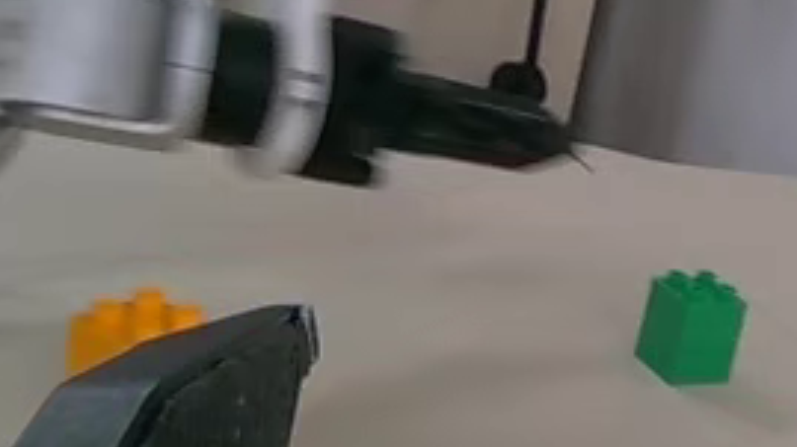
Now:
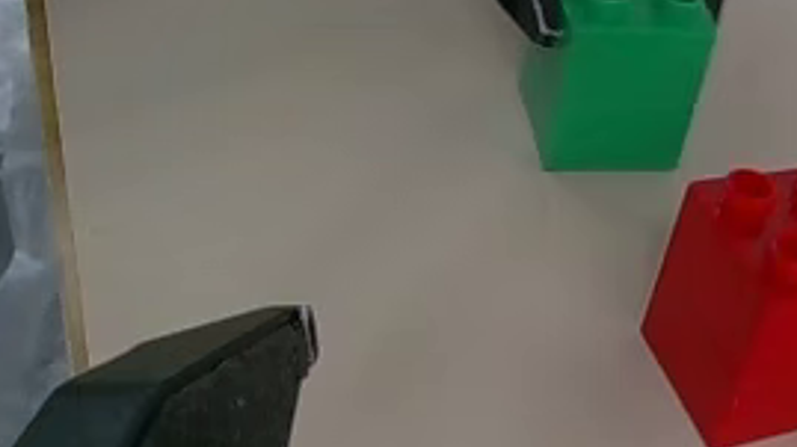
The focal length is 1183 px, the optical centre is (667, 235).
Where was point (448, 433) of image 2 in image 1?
out of view
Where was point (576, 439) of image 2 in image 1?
out of view
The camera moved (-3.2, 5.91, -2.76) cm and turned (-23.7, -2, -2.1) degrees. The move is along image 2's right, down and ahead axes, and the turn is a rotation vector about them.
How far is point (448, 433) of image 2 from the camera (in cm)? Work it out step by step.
In image 1: out of view, so can't triangulate
Estimated depth ≈ 19.9 cm
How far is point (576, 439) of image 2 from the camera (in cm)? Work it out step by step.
In image 1: out of view, so can't triangulate
Estimated depth ≈ 20.4 cm
